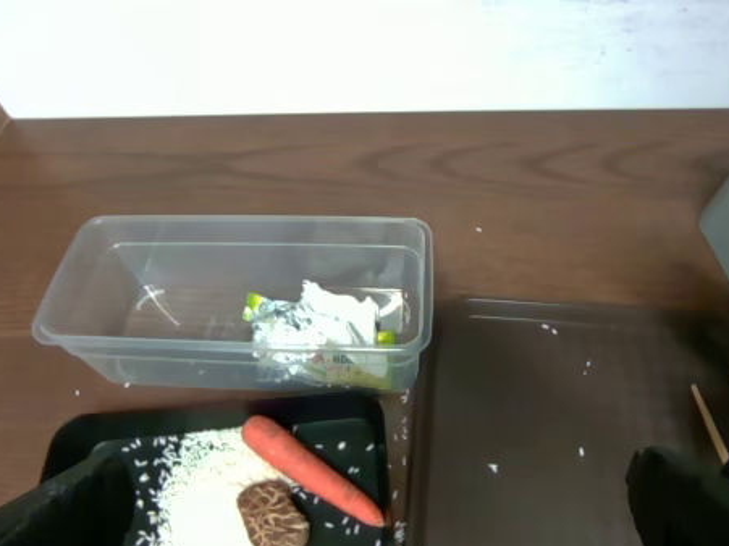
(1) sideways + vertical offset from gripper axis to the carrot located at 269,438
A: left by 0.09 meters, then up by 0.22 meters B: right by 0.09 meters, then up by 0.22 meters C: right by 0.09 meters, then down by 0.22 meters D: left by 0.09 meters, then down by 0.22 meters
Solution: D
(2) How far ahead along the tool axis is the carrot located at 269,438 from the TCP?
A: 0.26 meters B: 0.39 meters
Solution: A
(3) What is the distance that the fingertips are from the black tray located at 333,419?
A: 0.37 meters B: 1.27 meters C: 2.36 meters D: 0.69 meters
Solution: A
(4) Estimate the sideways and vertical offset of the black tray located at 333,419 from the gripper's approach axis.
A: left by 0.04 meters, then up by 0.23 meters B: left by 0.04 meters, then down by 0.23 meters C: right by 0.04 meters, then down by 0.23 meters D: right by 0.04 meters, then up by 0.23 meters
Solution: B
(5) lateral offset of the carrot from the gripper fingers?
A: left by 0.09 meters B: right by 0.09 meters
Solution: A
